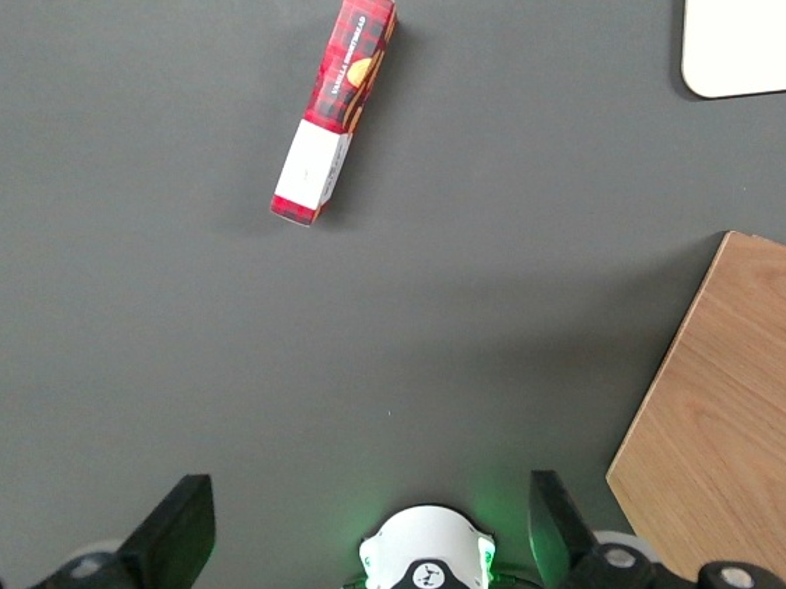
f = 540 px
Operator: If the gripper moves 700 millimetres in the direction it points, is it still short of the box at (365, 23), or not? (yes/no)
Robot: No
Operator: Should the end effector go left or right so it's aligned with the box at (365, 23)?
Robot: Left
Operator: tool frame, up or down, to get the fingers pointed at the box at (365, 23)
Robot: Up
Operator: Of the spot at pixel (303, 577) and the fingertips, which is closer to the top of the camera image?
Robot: The fingertips
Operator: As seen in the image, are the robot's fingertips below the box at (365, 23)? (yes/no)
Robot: Yes
